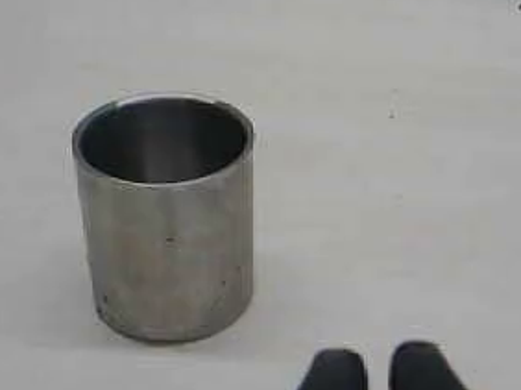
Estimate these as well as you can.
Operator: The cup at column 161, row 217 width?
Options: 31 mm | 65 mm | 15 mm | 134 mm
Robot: 65 mm
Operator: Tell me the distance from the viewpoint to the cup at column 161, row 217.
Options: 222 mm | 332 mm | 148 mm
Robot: 332 mm
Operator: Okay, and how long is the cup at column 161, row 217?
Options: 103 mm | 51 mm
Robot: 103 mm
